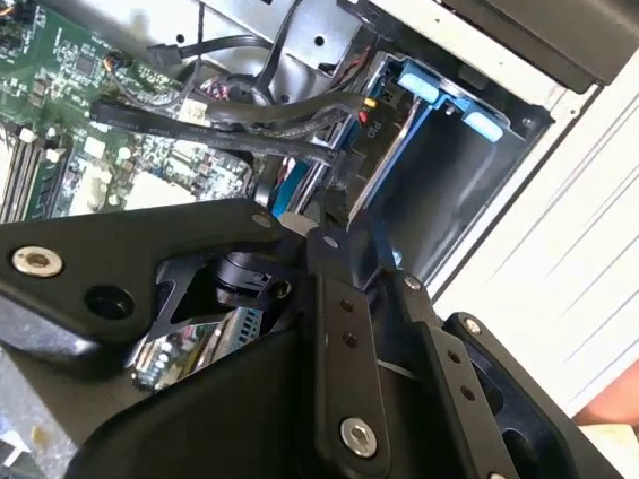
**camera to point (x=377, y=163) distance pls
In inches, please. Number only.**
7.6

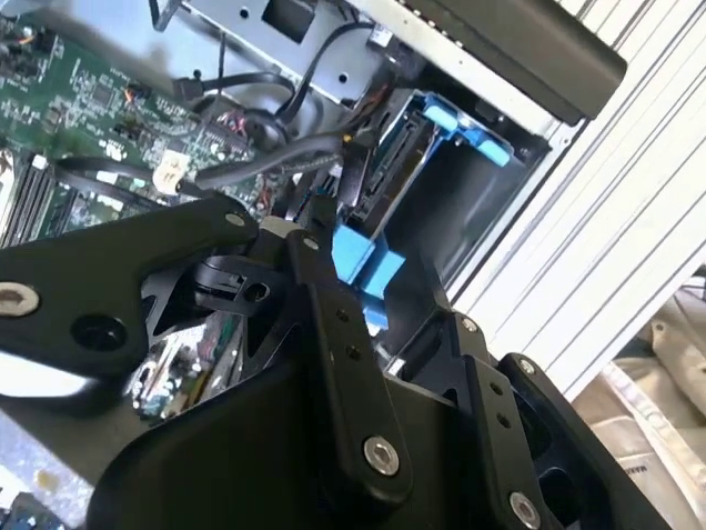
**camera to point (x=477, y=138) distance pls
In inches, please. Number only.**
8.5

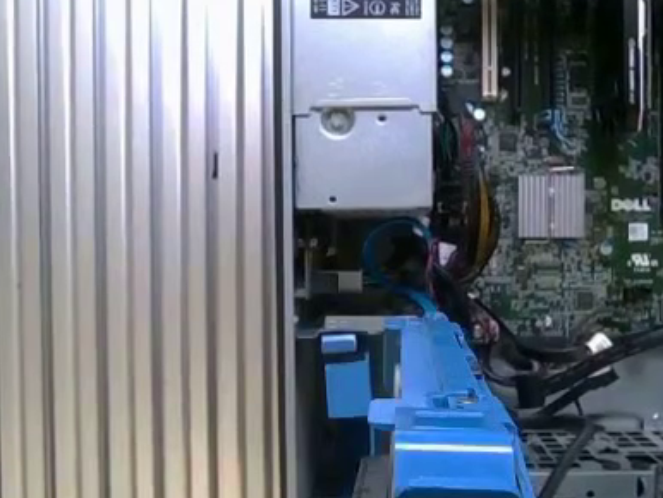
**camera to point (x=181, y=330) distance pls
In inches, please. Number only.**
19.0

